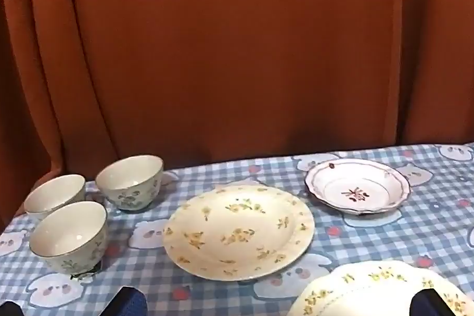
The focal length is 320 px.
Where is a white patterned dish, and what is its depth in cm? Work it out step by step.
Location: (243, 232)
Endpoints: (164, 232), (313, 232)
Span in the image = 313 - 164 = 149 px
Actual span ≈ 20.3 cm
Depth = focal length * actual span / span in the image = 320 * 20.3 / 149 = 43.6 cm
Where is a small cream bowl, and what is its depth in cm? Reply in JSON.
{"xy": [64, 189], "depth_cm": 50.0}
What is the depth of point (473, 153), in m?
0.674
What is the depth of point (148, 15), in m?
0.465
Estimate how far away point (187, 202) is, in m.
0.481
